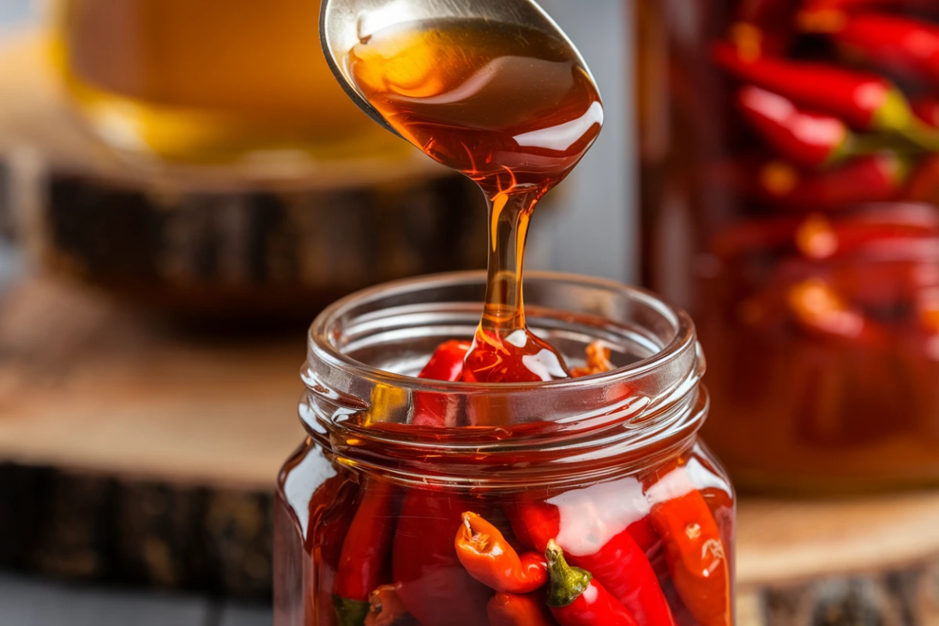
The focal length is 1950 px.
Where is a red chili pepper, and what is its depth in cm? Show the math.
Position in the image: (823, 89)
Edge pixels: (713, 53), (912, 116)
Size in the image = sqrt((912 - 713)^2 + (116 - 53)^2) = 209 px
Physical size ≈ 4.5 cm
Distance = focal length * physical size / size in the image = 1950 * 4.5 / 209 = 42.0 cm
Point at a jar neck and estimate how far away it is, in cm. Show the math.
Position in the image: (503, 413)
Edge pixels: (306, 385), (700, 385)
Size in the image = 700 - 306 = 394 px
Physical size ≈ 5.7 cm
Distance = focal length * physical size / size in the image = 1950 * 5.7 / 394 = 28.2 cm
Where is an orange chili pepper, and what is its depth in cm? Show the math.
Position in the image: (497, 558)
Edge pixels: (457, 530), (541, 586)
Size in the image = sqrt((541 - 457)^2 + (586 - 530)^2) = 101 px
Physical size ≈ 1.4 cm
Distance = focal length * physical size / size in the image = 1950 * 1.4 / 101 = 27.0 cm
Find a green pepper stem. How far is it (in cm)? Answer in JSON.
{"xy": [563, 577], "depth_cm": 26.7}
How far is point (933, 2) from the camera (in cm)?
41.4
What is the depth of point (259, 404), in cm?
52.4
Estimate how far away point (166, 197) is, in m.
0.524
